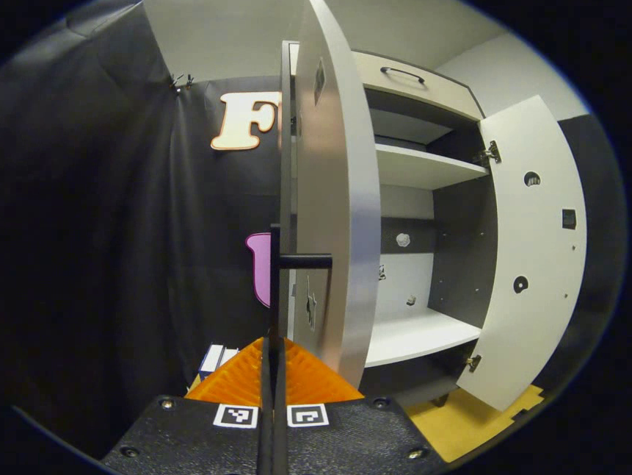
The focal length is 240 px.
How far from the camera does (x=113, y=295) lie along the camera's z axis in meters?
0.364

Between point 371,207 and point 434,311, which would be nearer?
point 371,207

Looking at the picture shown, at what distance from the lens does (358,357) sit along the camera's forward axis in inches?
4.24

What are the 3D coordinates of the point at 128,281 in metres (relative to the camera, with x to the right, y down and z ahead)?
(-0.456, 0.126, 0.436)

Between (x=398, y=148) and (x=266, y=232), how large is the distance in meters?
0.503

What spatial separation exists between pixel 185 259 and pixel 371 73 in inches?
31.19

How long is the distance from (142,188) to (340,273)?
65.6cm

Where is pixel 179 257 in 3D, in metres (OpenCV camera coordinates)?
(-0.445, 0.077, 0.674)

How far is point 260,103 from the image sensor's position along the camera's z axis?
71.5cm

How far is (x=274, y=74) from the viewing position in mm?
760

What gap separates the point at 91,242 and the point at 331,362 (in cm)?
48.5

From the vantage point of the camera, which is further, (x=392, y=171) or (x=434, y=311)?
(x=434, y=311)

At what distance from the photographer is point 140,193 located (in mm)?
501

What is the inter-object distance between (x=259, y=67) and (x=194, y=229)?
83.4cm

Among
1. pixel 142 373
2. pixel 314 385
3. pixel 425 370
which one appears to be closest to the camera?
pixel 314 385

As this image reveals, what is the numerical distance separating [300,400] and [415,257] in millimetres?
708

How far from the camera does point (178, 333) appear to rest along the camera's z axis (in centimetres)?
65.9

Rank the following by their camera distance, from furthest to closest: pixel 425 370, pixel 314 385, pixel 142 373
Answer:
pixel 425 370, pixel 142 373, pixel 314 385

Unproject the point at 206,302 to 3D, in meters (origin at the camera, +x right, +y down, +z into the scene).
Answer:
(-0.358, 0.250, 0.694)

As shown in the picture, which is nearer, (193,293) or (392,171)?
(392,171)

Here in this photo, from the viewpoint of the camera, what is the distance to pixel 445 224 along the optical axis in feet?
2.150

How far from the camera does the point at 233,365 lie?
0.097 metres

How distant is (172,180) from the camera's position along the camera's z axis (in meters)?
0.666
